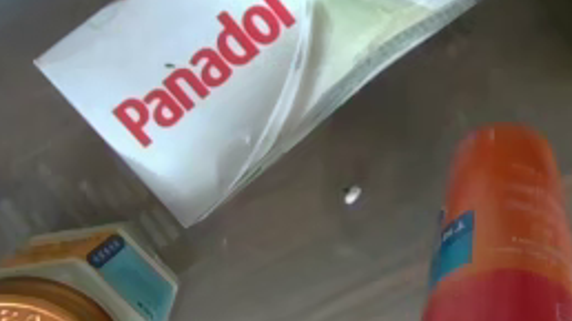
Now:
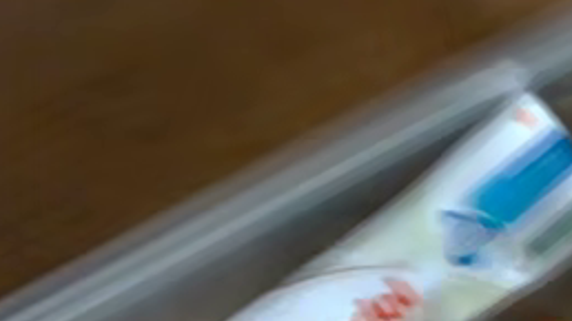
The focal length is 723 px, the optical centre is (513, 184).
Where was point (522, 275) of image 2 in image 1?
out of view
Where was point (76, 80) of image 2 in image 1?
out of view
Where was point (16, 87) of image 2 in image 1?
out of view
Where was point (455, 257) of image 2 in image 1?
out of view
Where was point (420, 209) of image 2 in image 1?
out of view
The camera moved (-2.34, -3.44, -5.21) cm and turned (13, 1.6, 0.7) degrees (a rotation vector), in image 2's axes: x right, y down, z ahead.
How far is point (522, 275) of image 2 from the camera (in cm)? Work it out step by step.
In image 1: out of view, so can't triangulate
Estimated depth ≈ 22.1 cm
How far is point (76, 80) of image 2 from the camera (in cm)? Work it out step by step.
In image 1: out of view, so can't triangulate
Estimated depth ≈ 23.8 cm
